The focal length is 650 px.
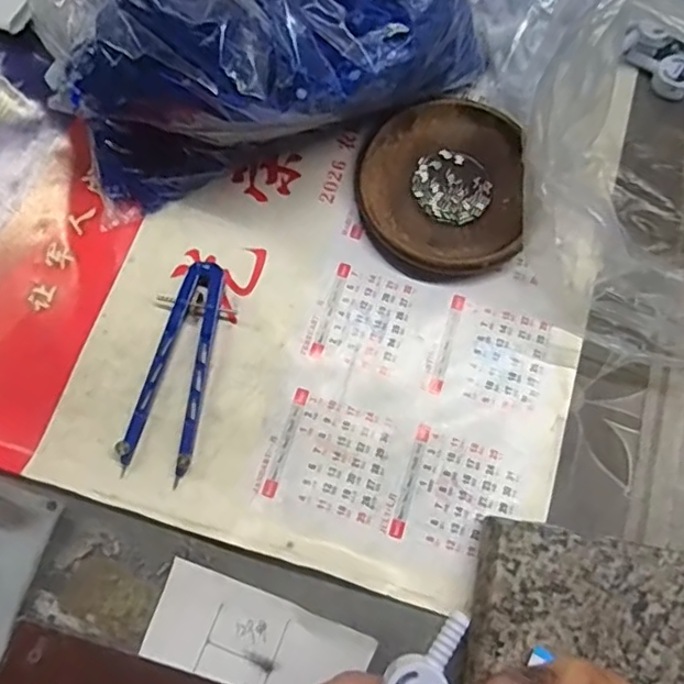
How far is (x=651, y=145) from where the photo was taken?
420mm

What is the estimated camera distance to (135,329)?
0.381 meters

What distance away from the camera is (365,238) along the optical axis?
398mm

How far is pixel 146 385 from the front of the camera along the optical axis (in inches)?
14.29

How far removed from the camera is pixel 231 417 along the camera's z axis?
0.362 metres

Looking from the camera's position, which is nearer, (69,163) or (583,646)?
(583,646)

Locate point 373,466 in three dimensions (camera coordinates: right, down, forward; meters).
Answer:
(0.017, 0.068, 0.353)

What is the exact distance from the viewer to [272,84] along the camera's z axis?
323mm

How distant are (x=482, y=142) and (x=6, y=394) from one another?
1.060 ft

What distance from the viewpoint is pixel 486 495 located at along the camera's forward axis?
0.348m

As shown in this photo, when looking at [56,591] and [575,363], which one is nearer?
[56,591]

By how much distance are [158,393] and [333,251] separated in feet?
0.436

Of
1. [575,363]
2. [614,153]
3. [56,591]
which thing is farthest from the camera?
[614,153]

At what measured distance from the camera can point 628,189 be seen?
0.404 metres

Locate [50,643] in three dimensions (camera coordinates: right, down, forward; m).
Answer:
(-0.146, 0.151, 0.324)

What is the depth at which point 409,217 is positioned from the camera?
395 mm

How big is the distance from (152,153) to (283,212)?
0.278 feet

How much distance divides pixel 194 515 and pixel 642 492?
24.1 centimetres

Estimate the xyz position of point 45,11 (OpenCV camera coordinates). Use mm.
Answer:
(-169, -188, 368)

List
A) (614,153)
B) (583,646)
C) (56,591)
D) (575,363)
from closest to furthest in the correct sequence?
(583,646) → (56,591) → (575,363) → (614,153)

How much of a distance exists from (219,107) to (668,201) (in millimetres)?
274

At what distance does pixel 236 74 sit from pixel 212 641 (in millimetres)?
283

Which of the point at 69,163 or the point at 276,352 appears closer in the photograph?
the point at 276,352
